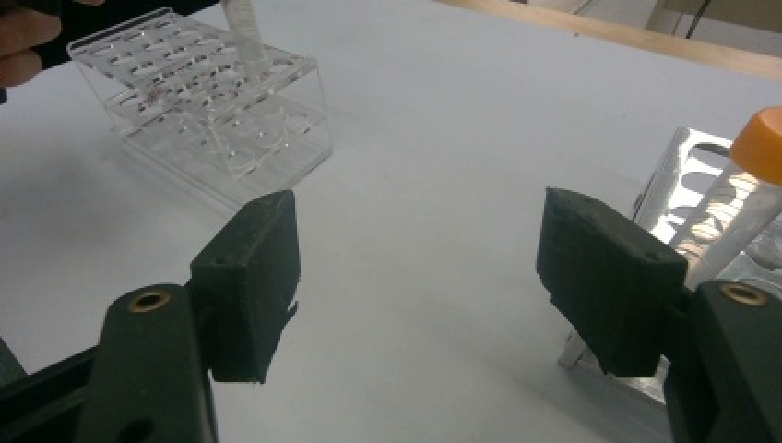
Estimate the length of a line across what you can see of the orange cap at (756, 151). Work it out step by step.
True size ≈ 1.6 cm
Edge pixels: (756, 113), (756, 176)
Size in the image = 176 - 113 = 63 px
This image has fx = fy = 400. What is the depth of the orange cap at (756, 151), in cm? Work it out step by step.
Depth = focal length · true size / size in the image = 400 · 1.6 / 63 = 10.2 cm
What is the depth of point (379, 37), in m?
0.420
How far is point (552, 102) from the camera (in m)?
0.330
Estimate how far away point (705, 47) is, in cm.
42.6
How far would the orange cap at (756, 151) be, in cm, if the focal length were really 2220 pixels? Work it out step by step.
Depth = focal length · true size / size in the image = 2220 · 1.6 / 63 = 56.4 cm
